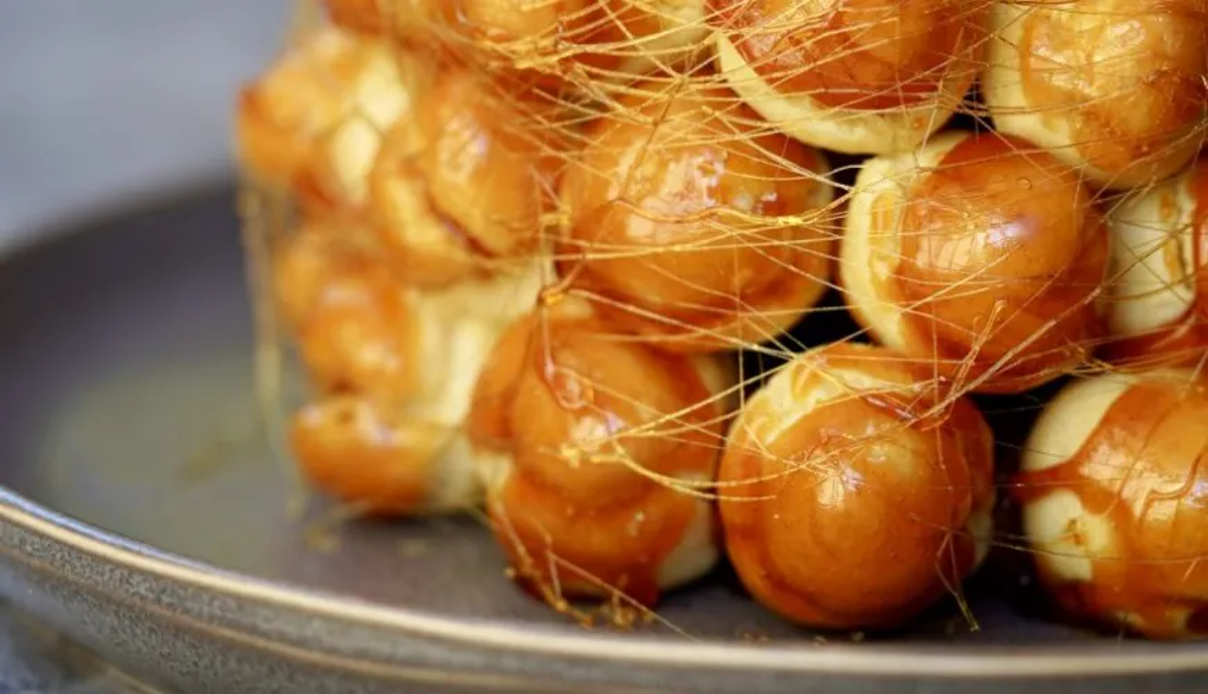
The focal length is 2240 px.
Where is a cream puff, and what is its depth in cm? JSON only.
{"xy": [600, 455], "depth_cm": 32.7}
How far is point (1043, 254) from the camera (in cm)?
30.2
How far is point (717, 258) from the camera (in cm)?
31.6
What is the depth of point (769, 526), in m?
0.319
